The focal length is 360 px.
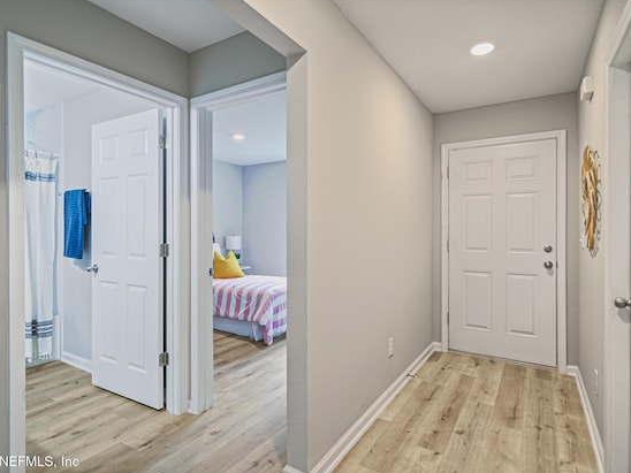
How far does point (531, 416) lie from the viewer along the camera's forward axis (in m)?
2.33

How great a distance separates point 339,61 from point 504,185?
7.20ft

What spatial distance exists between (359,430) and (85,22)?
269 cm

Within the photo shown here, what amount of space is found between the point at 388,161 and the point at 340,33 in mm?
917

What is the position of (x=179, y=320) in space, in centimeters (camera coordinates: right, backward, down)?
(-88, -238, 55)

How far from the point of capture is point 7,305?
5.15 ft

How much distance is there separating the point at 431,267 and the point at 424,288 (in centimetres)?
31

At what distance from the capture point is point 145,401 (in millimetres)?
2497

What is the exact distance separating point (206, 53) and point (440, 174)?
238cm

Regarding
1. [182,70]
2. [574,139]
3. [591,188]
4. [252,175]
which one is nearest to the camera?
[591,188]

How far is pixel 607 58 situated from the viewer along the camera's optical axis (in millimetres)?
1653

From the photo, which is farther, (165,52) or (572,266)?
(572,266)

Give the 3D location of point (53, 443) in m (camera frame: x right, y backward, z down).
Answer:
(-1.48, -2.08, 1.17)

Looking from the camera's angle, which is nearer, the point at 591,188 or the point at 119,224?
the point at 591,188

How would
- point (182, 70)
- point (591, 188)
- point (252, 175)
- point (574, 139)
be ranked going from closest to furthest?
point (591, 188) < point (182, 70) < point (574, 139) < point (252, 175)

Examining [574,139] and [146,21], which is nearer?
[146,21]

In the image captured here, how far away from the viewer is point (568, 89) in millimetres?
2942

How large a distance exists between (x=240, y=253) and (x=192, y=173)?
177 inches

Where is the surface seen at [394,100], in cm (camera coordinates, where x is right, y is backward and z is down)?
(58, -266, -99)

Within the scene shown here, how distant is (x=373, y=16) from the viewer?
1.99 m

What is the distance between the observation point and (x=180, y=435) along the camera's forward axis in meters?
2.14

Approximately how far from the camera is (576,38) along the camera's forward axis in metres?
2.17

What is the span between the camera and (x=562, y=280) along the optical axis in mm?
3093
